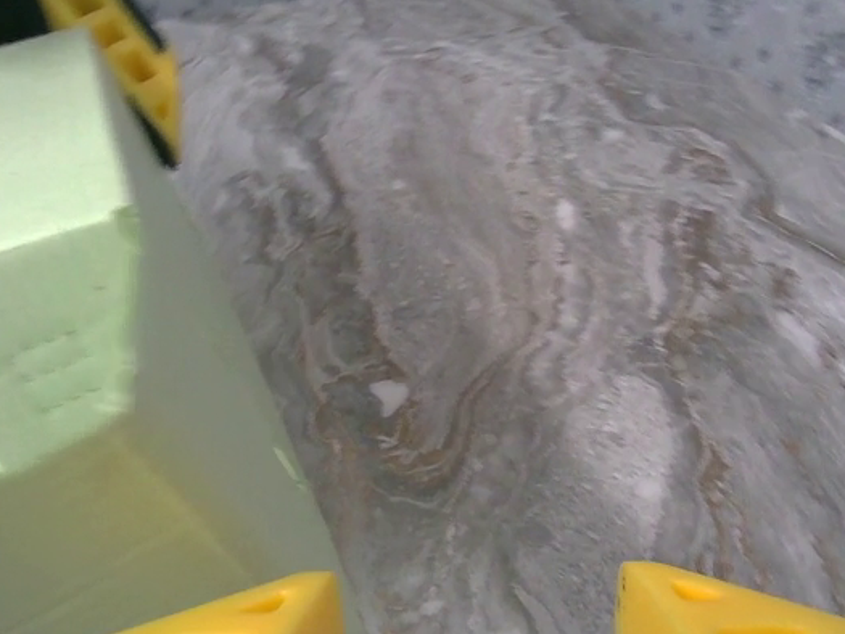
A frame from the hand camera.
[INFO] L/R of the box located at (66, 325) w.r.t. gripper: left
[INFO] TCP vertical move in camera frame for the box located at (66, 325): up
[INFO] the box located at (66, 325) forward offset from fingertips along the tool axis (inches): 1
